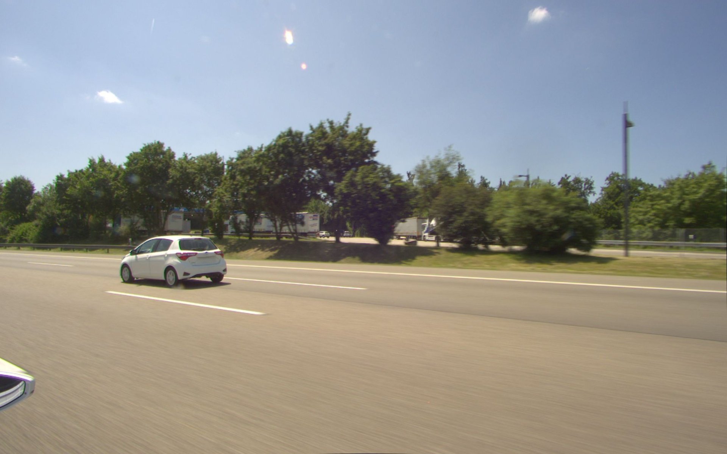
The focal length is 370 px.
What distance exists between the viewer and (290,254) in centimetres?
2962

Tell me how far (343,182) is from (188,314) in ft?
70.1

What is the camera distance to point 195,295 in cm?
929

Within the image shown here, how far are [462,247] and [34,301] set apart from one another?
2139cm

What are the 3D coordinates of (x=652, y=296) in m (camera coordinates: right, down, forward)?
(6.96, 1.44, 8.98)

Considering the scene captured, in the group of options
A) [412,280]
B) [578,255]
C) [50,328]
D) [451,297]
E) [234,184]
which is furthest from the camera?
[234,184]

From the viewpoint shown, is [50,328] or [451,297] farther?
[451,297]

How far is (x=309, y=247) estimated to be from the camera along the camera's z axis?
30.1m

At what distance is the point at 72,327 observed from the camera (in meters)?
6.14

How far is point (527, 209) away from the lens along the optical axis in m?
21.0

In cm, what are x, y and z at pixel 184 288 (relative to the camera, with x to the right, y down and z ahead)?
(-510, 149, 1056)

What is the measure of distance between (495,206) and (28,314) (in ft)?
72.3

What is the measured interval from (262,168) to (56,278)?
22.2 m

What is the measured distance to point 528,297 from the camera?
29.3 ft

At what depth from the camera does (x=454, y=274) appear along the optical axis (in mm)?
13831

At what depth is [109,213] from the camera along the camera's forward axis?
5173 centimetres

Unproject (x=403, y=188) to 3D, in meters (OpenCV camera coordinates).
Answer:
(2.73, -3.04, 25.61)

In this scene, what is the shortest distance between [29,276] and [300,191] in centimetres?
1900

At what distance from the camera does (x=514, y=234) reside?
21050 mm

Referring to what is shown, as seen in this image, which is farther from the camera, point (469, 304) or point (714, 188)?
point (714, 188)

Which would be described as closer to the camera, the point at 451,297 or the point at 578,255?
the point at 451,297

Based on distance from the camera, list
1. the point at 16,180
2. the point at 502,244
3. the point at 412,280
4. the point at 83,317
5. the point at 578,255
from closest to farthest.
the point at 83,317, the point at 412,280, the point at 578,255, the point at 502,244, the point at 16,180

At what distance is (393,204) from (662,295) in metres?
18.7
